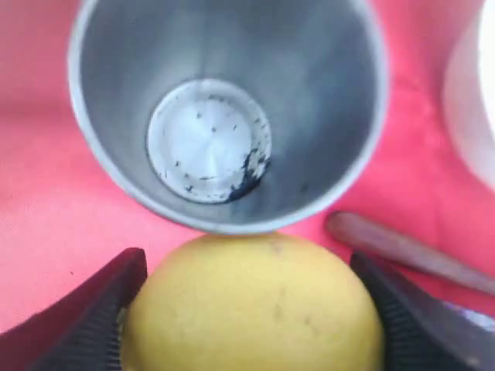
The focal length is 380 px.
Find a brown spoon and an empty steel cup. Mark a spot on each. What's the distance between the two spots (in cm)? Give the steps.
Brown spoon: at (402, 247), depth ≈ 17.2 cm
Empty steel cup: at (225, 116), depth ≈ 16.9 cm
Gap in the image plane ≈ 9.9 cm
Depth gap = 17.2 - 16.9 = 0.3 cm
Straight-line distance = sqrt(gap in the image plane^2 + depth gap^2) = sqrt(9.9^2 + 0.3^2) = 9.9 cm
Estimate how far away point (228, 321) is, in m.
0.078
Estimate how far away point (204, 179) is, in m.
0.165
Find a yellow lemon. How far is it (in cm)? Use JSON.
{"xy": [251, 310], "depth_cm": 7.9}
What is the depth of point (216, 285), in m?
0.083
